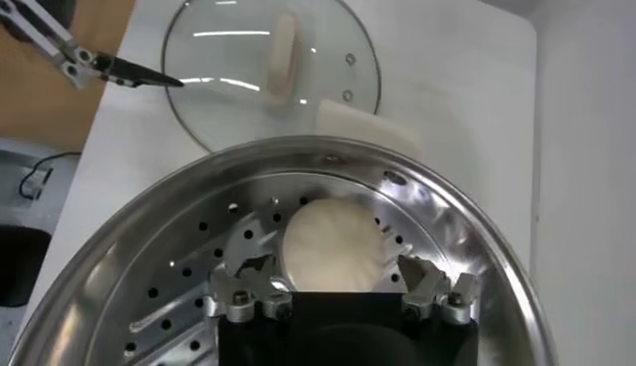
<question>How much distance lies between the perforated tray seen at (170, 287) and the surface at (39, 282), point to point? It may not be in the frame, in which case answer 'NOT_FOUND'.</question>
<answer>~0.206 m.</answer>
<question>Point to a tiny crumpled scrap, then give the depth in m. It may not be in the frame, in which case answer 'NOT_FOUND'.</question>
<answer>NOT_FOUND</answer>
